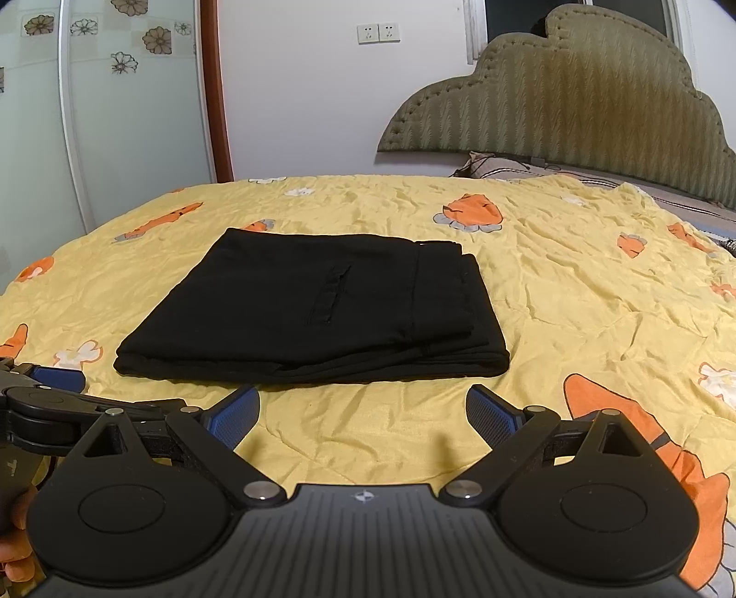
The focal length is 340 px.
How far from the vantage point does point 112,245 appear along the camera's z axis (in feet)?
1.613

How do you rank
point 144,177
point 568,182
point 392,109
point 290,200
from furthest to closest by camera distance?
point 392,109 → point 144,177 → point 568,182 → point 290,200

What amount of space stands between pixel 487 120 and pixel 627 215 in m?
0.892

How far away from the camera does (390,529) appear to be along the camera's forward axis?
0.046 meters

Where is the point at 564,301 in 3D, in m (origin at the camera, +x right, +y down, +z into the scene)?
(0.187, -0.007, 0.285)

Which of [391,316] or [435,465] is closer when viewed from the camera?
[435,465]

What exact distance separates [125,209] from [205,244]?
2.865 feet

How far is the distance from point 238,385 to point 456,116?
4.498ft

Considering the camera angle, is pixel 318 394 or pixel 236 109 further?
pixel 236 109

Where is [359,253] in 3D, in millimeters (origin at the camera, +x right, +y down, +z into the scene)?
(-6, -53, 321)

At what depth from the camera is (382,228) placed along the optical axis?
0.461m

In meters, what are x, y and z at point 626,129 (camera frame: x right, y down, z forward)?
(1.140, -0.788, 1.012)

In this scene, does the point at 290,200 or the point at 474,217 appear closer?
the point at 474,217

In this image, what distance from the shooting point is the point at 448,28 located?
1032mm

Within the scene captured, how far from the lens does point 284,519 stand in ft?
0.159

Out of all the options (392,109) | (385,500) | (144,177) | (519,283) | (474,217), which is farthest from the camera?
(392,109)

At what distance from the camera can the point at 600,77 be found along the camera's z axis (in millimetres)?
926

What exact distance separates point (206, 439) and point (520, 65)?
153.1 centimetres

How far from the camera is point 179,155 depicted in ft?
4.015

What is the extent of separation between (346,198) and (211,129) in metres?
1.244

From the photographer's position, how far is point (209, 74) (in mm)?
1223

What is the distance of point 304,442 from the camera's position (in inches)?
7.16

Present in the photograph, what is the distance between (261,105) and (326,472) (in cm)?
163.9
